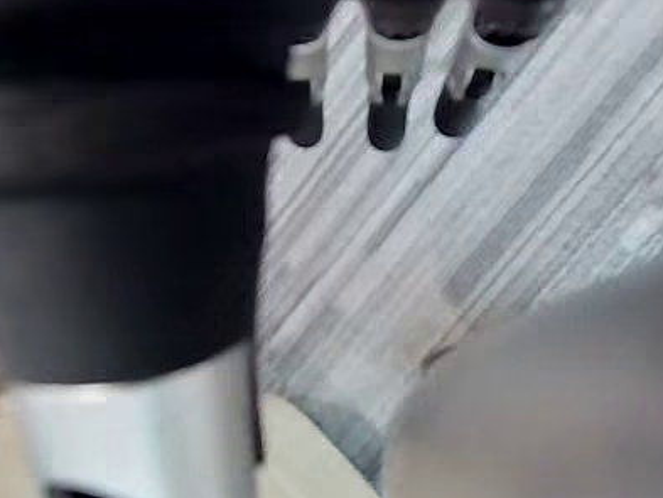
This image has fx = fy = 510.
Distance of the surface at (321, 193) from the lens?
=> 68.0 cm
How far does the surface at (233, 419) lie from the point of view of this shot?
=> 6.8 cm
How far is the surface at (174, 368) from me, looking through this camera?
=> 6.2 cm
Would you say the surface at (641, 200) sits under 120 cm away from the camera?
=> yes
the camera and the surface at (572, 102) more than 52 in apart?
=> no
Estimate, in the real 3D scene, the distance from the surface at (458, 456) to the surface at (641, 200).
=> 59.5 cm
